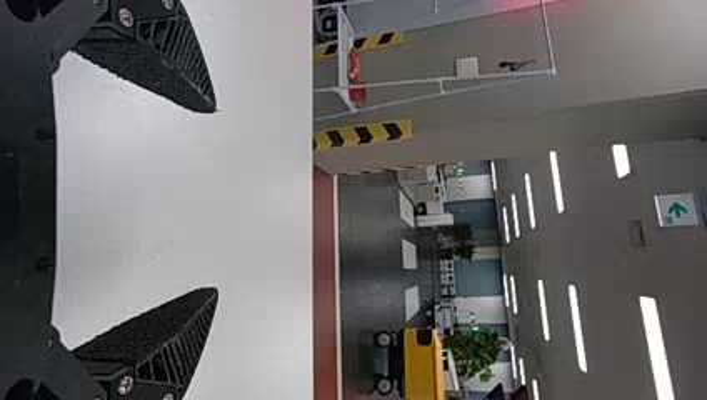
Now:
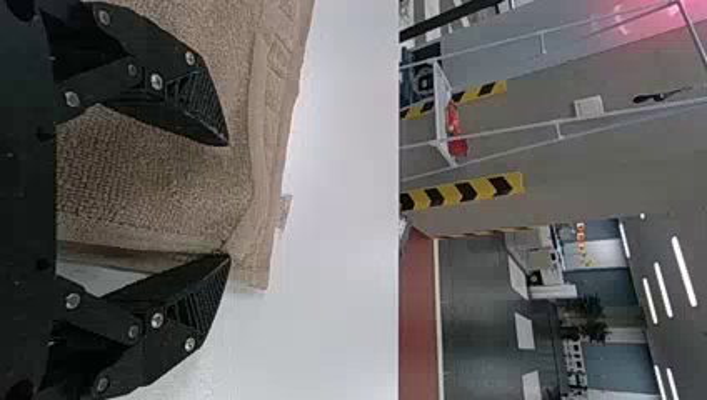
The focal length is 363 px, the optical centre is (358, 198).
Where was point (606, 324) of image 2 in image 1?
[473, 245]
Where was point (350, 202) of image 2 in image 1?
[283, 171]
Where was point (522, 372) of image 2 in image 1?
[405, 288]
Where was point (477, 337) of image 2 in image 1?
[369, 261]
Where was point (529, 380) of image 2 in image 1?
[410, 294]
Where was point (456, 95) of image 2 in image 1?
[357, 42]
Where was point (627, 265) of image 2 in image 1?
[494, 197]
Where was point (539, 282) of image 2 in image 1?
[424, 212]
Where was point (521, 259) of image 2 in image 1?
[410, 192]
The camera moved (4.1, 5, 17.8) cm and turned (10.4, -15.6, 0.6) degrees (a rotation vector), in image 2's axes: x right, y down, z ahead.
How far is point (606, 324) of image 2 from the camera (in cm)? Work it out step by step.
In image 1: (473, 245)
Lens distortion: small
With the camera's turn undone = (473, 245) rotated by (-10.4, 15.6, -0.6) degrees = (605, 325)
Shift in x = 605 − 606 = -1 px, too small to triangulate
Depth ≈ 1105.9 cm
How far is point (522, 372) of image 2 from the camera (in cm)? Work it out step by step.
In image 1: (405, 288)
Lens distortion: small
With the camera's turn undone = (405, 288) rotated by (-10.4, 15.6, -0.6) degrees = (521, 372)
Shift in x = 521 − 522 = -1 px, too small to triangulate
Depth ≈ 544.4 cm
